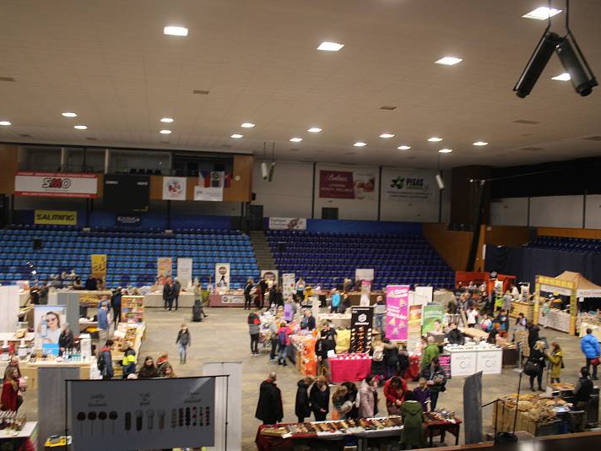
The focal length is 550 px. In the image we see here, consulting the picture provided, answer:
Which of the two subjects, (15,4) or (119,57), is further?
(119,57)

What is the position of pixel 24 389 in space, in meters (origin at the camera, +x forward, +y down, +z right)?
(10.72, 3.21, -5.41)

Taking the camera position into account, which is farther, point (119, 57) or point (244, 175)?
point (244, 175)

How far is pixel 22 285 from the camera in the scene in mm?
19214

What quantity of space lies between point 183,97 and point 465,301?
12.6 m

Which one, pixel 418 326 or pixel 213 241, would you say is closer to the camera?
pixel 418 326

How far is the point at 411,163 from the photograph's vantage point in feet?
93.6

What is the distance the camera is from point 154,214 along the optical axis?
27.6 m

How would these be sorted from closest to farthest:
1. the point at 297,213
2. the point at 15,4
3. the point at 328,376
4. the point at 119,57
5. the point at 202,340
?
the point at 15,4 < the point at 119,57 < the point at 328,376 < the point at 202,340 < the point at 297,213

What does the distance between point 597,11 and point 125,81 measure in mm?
8771

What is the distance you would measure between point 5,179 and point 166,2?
20.1 m

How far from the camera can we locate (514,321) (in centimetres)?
2079

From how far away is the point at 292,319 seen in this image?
1650cm

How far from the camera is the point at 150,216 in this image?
2743 cm

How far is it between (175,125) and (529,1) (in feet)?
44.2

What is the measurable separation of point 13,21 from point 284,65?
170 inches

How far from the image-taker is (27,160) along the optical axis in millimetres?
25969

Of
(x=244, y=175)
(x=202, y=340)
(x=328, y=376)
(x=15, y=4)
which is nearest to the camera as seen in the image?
(x=15, y=4)

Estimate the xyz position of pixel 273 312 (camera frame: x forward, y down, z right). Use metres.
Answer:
(17.36, 2.72, -0.84)

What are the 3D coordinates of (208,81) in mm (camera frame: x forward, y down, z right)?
(11342, -2963, -1886)

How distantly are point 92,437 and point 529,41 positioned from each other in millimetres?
7672

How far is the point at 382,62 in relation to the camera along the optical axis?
9.46 metres

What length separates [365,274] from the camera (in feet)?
80.6
